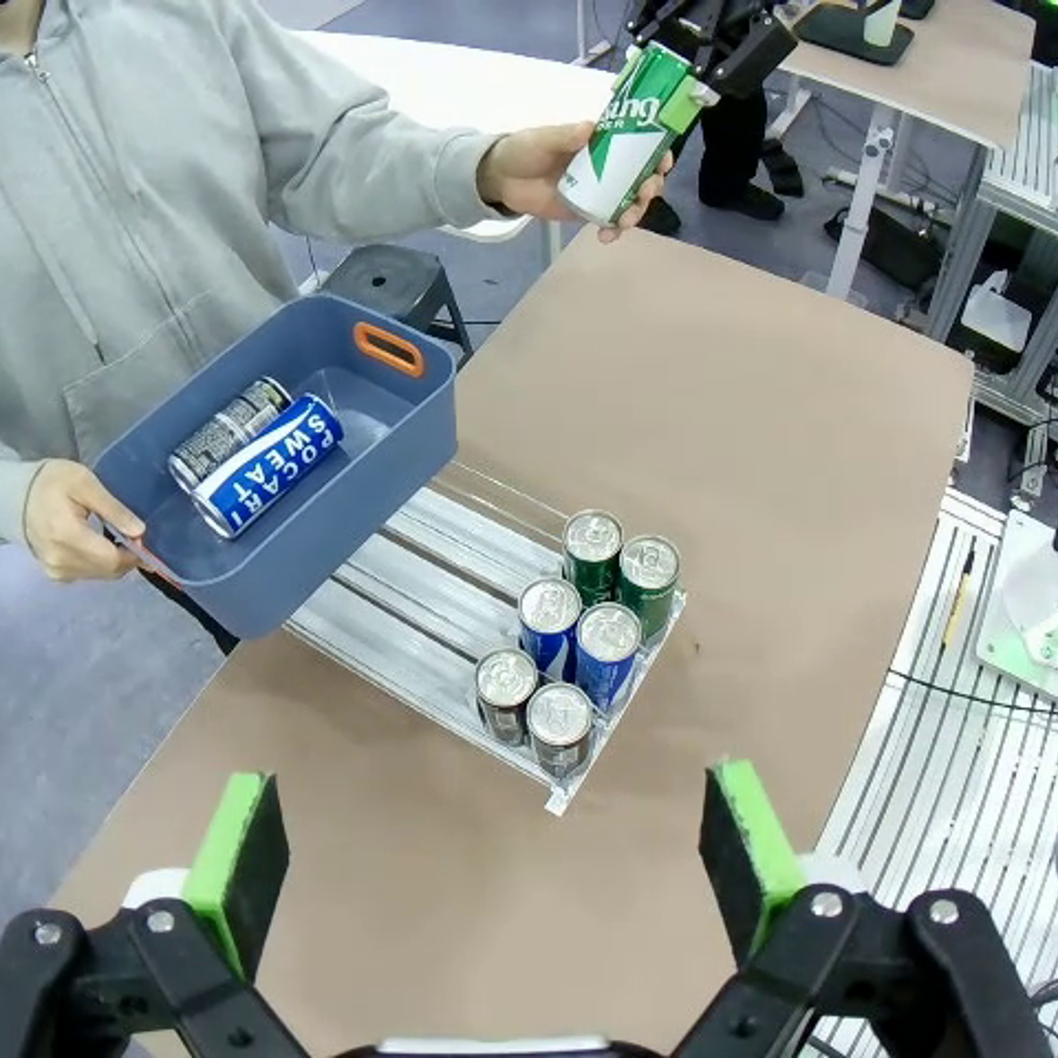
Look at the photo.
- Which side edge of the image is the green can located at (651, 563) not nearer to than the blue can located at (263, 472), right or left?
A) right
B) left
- B
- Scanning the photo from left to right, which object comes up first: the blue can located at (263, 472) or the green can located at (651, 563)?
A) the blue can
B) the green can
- A
